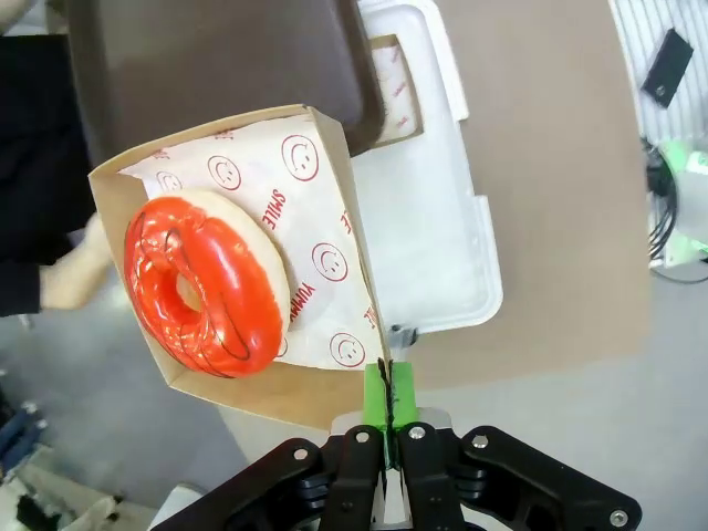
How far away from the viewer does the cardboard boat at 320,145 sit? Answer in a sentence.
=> The depth of the cardboard boat at 320,145 is 14.6 cm.
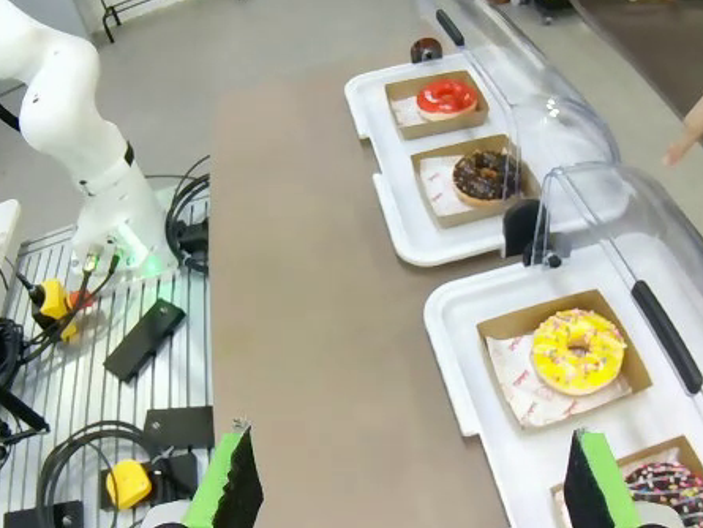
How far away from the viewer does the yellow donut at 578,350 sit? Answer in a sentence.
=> The depth of the yellow donut at 578,350 is 53.6 cm.
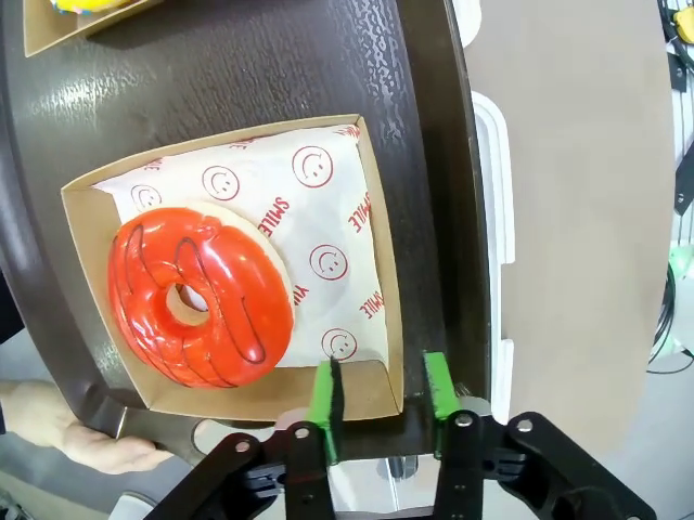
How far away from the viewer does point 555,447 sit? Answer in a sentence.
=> The depth of point 555,447 is 8.5 cm.
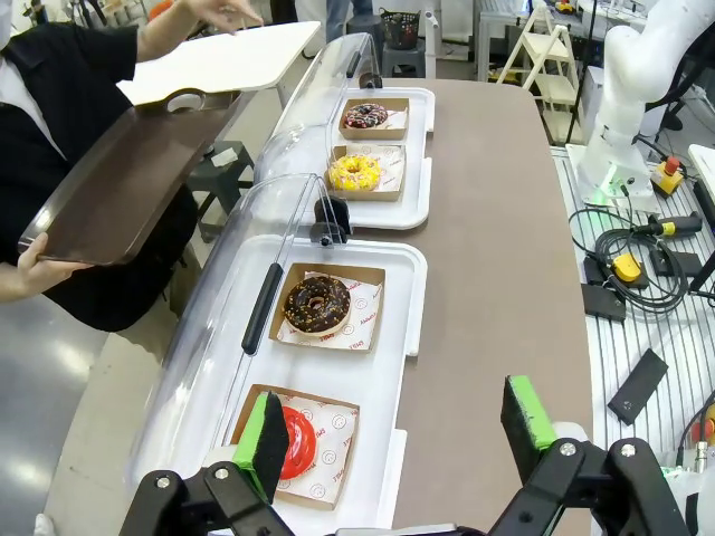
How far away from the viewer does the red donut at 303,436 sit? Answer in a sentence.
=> The depth of the red donut at 303,436 is 44.4 cm.
